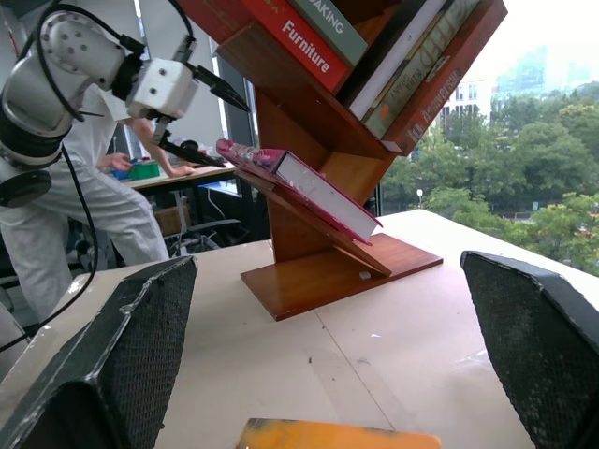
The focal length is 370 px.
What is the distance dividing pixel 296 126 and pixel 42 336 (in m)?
0.47

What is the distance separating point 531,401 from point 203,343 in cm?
41.6

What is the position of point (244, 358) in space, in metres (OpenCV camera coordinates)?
(-0.055, 0.146, 0.404)

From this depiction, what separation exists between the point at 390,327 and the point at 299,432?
7.33 inches

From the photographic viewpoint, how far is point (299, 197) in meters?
0.41

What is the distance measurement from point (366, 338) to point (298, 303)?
0.365 feet

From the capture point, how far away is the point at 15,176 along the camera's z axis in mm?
401

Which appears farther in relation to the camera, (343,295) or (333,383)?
(343,295)

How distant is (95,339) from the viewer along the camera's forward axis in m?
0.06

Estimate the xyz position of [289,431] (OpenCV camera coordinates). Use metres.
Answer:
(-0.004, 0.153, 0.272)

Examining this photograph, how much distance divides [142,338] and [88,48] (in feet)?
1.24

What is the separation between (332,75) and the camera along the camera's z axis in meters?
0.41

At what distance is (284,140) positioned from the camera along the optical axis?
22.94 inches

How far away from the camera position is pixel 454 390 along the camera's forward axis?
320mm

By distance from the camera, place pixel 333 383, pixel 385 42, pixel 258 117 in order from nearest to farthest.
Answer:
pixel 333 383 < pixel 385 42 < pixel 258 117

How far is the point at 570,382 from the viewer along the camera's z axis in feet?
0.20

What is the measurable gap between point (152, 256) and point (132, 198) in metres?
0.22

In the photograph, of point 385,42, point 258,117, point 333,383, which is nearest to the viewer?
point 333,383

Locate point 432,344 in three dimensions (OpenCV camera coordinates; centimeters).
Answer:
(14.3, 12.3, 38.2)

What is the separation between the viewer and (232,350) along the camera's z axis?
16.63 inches

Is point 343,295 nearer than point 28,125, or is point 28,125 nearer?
point 28,125

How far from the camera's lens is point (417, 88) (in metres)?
0.45

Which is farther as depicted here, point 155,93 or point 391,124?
point 391,124
